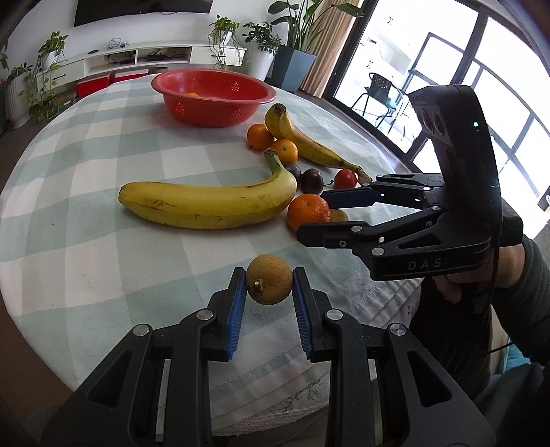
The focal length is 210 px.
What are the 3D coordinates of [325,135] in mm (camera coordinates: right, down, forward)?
(107, -158, 367)

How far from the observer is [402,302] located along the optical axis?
0.171m

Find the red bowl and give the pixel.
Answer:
(213, 96)

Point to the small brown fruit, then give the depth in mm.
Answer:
(269, 284), 113 mm

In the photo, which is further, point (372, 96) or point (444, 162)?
point (372, 96)

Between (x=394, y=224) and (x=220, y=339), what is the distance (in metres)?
0.114

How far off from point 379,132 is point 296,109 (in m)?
2.136

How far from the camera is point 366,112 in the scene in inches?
92.27

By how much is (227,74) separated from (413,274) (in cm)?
41.5

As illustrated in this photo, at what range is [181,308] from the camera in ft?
0.411

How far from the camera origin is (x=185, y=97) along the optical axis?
0.208m

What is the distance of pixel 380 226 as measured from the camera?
4.69 inches

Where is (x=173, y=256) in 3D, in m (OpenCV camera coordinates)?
(-0.072, 0.027, 0.148)

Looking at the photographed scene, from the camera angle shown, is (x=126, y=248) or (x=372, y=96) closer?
(x=126, y=248)

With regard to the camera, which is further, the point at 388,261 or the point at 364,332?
the point at 388,261

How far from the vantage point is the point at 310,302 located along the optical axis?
0.089 metres

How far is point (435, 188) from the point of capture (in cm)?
13.1

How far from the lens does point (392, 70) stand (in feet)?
7.359

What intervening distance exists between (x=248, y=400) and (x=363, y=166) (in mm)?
357
